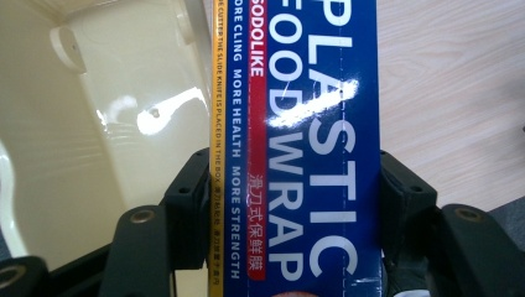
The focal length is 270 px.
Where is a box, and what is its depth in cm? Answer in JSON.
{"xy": [294, 144], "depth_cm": 8.5}
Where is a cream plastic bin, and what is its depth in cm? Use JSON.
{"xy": [104, 58], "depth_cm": 32.0}
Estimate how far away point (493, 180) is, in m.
0.41
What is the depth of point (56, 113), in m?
0.26
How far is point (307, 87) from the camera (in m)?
0.09
